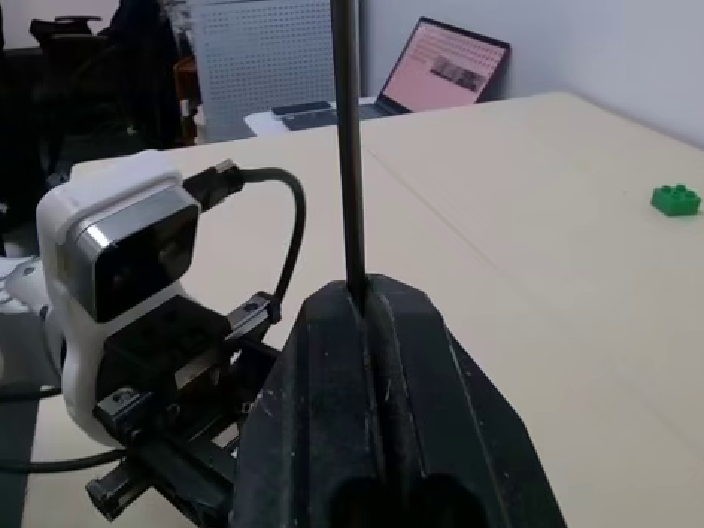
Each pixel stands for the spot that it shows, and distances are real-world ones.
distance from point [215, 467] to point [610, 346]: 36.8 cm.
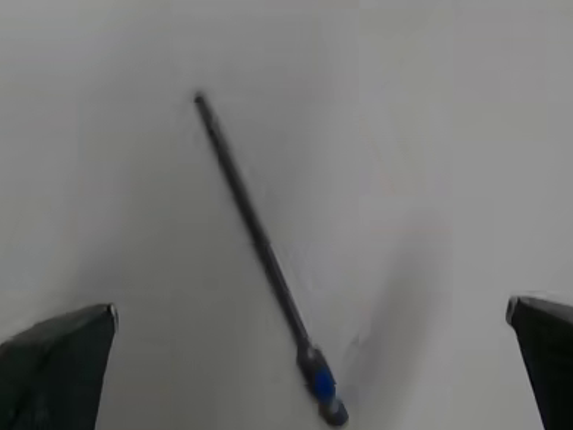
distance from point [32, 369] to point [214, 195]: 9.3 cm.
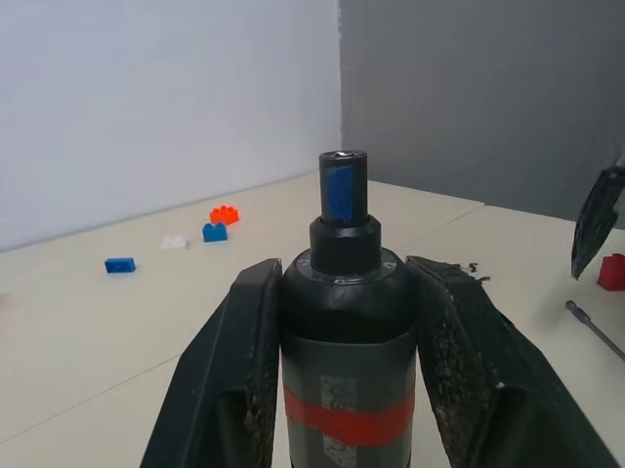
distance from point [36, 436] to point [489, 262]: 44.5 cm.
